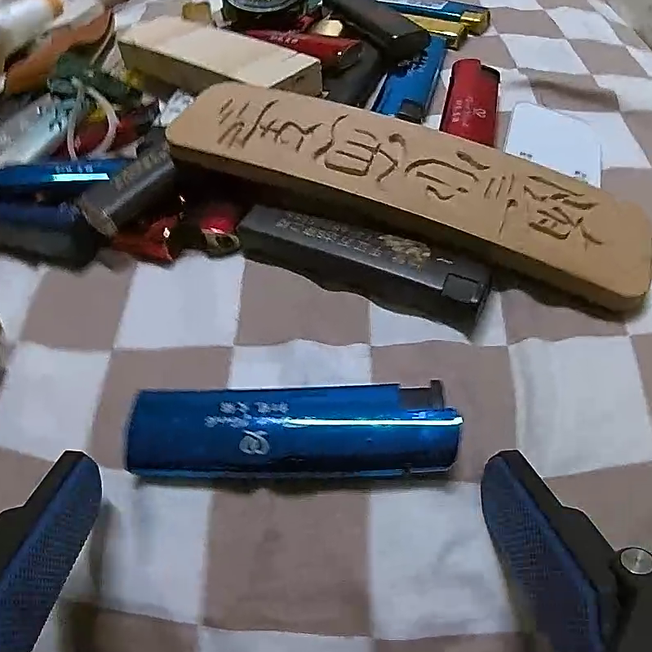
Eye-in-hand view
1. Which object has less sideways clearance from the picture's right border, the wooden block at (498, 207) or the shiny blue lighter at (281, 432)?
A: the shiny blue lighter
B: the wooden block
B
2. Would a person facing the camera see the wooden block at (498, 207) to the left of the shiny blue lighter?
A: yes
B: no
A
